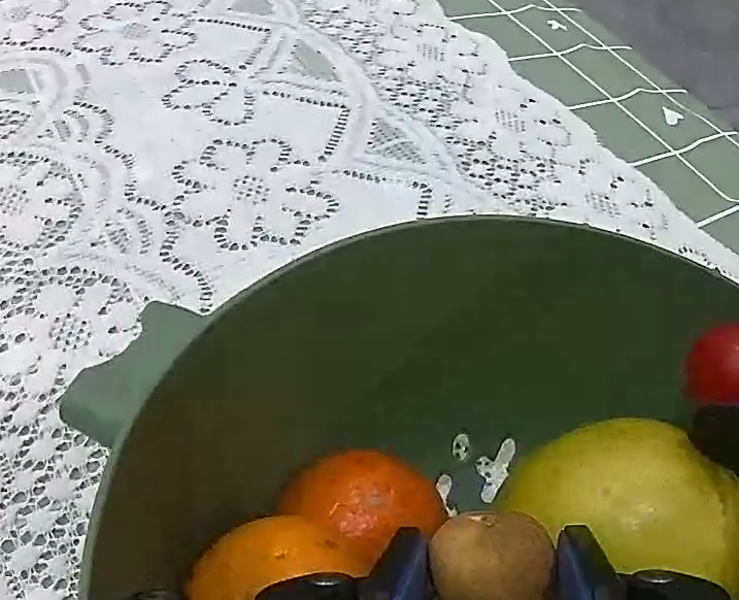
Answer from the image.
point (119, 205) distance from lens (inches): 11
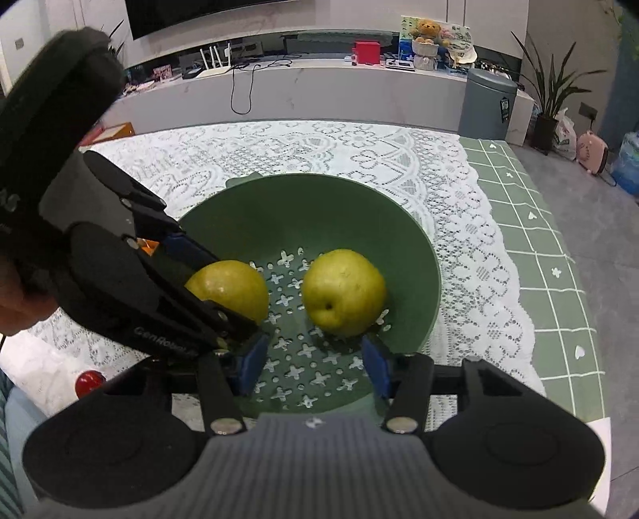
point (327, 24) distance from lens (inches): 50
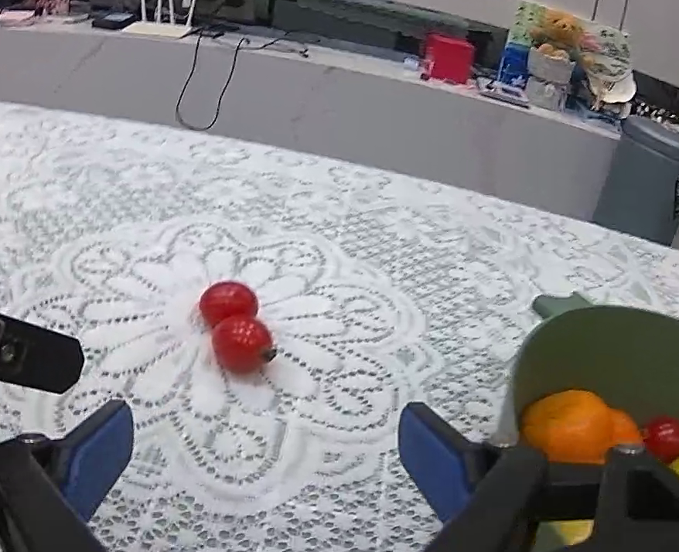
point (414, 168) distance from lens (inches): 64
